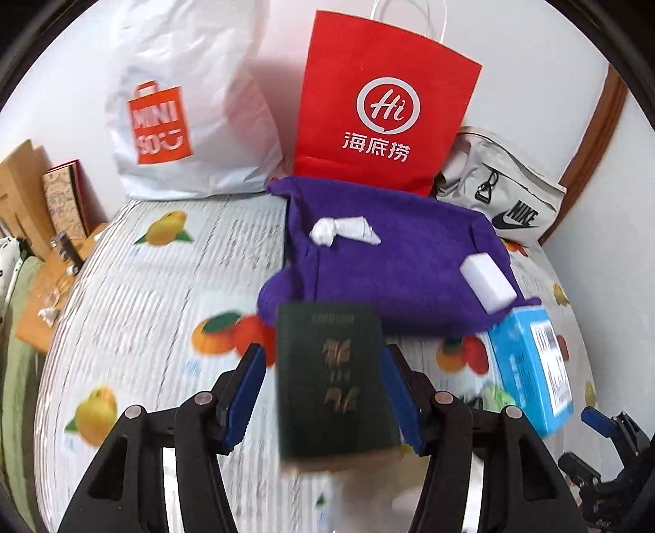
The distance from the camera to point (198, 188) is 27.9 cm.
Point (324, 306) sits 18.1 cm from the camera.
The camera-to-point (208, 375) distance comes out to 19.1 cm.
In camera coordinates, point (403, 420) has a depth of 7.9 cm.
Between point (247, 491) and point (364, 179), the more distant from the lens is point (364, 179).
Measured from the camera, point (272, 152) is 31.5 cm away.
